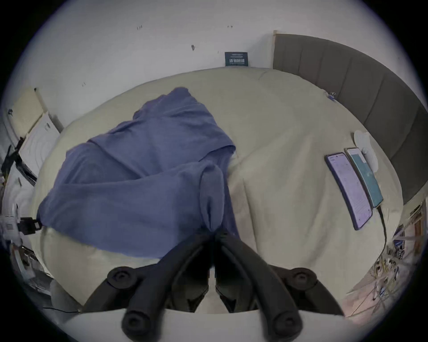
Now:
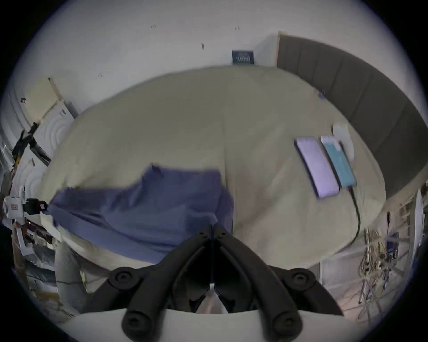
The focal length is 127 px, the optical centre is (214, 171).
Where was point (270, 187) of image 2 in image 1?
[309, 218]
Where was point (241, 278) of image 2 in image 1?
on the gripper
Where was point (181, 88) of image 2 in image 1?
hidden
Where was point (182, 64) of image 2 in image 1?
[173, 68]
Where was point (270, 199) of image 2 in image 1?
[310, 233]
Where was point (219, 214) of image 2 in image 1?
hidden
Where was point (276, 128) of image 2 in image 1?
[298, 134]
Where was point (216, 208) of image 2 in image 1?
hidden
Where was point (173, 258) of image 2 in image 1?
on the gripper
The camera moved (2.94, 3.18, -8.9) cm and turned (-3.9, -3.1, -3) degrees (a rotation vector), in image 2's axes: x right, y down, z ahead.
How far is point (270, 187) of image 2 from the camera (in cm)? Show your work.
Match in image 1: (309, 218)
Lens distortion: too large to triangulate
Depth ~ 22.2 cm
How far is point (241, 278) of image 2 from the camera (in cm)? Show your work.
Match in image 1: it moves with the camera, so can't triangulate
Depth ~ 4.9 cm
